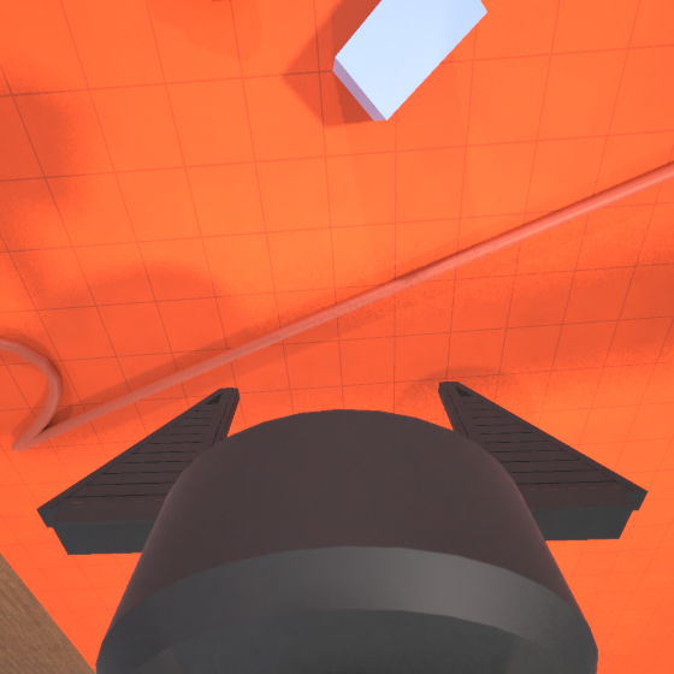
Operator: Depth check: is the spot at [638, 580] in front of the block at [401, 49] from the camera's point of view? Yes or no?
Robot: no
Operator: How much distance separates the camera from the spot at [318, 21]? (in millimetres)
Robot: 150
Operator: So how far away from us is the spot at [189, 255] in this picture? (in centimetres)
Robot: 19.2
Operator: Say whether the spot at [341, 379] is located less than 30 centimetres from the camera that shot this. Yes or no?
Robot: yes
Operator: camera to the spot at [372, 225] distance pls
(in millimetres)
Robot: 188
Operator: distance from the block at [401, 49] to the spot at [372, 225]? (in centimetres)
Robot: 7.4
